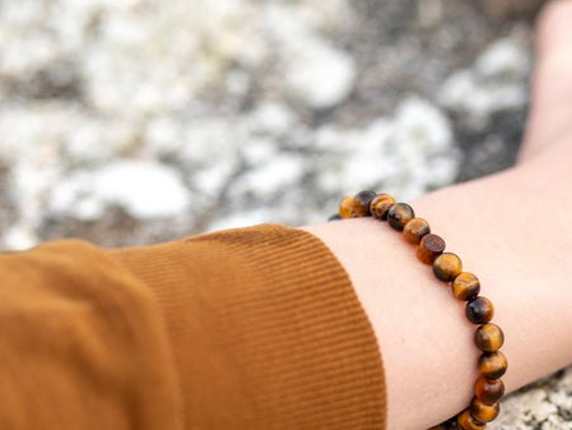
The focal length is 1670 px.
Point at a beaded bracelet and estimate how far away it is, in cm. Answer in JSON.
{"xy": [461, 292], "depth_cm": 45.8}
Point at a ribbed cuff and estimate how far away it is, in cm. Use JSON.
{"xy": [265, 373], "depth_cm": 42.2}
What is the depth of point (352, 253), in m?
0.460
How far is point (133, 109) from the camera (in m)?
0.604
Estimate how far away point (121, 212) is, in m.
0.569
